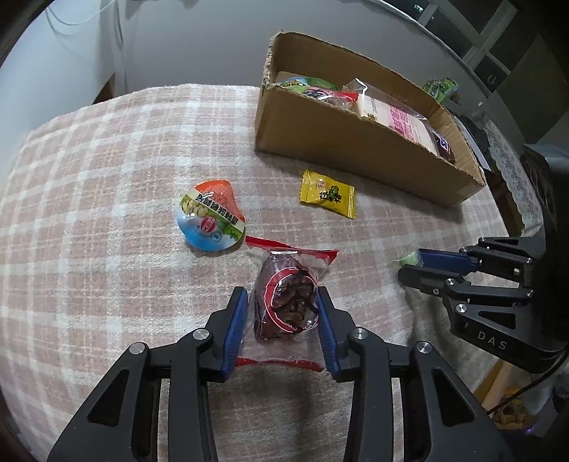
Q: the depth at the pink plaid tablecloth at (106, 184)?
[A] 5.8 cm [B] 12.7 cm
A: B
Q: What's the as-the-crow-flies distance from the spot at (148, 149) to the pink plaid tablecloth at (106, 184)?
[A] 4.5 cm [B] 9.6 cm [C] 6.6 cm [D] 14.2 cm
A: A
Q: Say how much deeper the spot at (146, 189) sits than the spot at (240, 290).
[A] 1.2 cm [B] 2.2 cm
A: B
